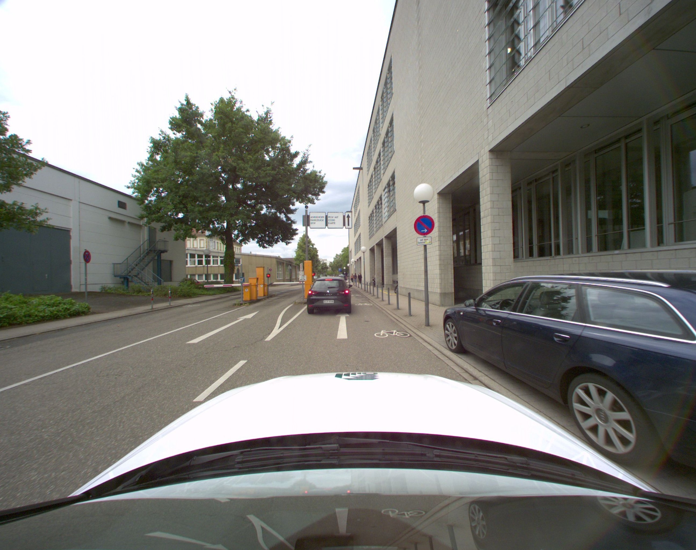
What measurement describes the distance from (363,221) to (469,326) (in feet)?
123

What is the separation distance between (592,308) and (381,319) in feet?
21.6

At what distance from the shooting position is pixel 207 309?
12.5 meters

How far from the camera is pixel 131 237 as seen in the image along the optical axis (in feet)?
75.0

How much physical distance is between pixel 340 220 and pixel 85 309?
1319cm

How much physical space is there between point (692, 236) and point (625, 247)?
131cm

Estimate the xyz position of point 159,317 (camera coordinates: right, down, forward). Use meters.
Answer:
(-7.82, 1.74, 10.51)

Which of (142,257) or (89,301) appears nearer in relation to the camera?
(89,301)

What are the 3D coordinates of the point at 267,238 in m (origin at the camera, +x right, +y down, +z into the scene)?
(-10.28, -4.17, 31.33)

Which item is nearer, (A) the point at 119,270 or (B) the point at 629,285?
(B) the point at 629,285

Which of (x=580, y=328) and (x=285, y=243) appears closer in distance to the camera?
(x=580, y=328)

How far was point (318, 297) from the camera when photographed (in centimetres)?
962

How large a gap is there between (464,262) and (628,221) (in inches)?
332

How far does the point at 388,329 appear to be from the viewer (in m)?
7.23

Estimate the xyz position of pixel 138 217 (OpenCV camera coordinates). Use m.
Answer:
(-16.75, -4.29, 20.30)

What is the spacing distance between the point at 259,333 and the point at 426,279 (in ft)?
28.0

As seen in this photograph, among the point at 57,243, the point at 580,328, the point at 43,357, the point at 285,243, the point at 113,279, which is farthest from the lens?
the point at 285,243

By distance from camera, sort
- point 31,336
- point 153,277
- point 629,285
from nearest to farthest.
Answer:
point 629,285, point 31,336, point 153,277

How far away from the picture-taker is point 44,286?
1598 cm

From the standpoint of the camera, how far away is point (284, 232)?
28.8m

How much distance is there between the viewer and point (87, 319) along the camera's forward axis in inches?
398

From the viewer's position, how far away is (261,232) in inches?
1190

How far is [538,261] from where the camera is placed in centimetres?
897
